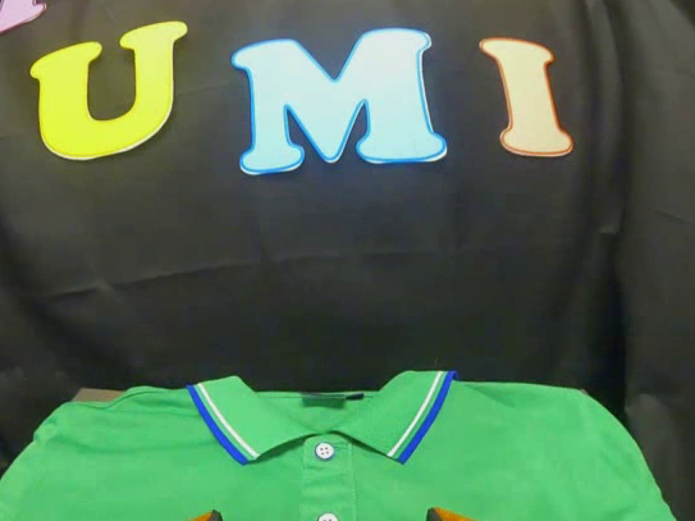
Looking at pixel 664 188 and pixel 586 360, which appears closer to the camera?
pixel 664 188

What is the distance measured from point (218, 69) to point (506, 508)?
0.81 meters

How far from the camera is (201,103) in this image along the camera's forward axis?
68.3cm

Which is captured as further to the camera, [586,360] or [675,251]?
[586,360]

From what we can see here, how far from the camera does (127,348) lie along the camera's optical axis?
72.5cm

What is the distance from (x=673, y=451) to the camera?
52.6cm

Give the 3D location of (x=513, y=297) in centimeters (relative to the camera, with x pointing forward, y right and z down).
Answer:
(77.4, 32.5, 7.2)

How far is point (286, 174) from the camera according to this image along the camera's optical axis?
71.7cm

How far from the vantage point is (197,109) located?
2.248 ft

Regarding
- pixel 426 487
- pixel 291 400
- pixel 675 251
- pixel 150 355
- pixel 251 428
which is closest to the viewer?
pixel 426 487

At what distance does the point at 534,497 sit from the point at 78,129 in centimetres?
87.8

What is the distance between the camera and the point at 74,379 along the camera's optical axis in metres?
0.71

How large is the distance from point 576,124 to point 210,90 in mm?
680

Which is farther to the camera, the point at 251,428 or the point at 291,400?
the point at 291,400

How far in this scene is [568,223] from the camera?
2.426 ft

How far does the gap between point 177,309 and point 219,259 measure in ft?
0.45

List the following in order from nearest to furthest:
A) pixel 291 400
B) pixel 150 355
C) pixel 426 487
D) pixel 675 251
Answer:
1. pixel 426 487
2. pixel 291 400
3. pixel 675 251
4. pixel 150 355

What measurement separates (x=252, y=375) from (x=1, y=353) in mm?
567

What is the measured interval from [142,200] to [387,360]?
58.2 cm

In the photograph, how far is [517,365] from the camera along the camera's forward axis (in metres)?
0.81

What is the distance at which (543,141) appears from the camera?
707 millimetres

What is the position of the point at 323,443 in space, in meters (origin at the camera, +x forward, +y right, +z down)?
(0.193, -0.012, 0.105)

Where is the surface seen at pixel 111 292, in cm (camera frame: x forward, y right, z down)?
(70.4, -44.3, 5.0)
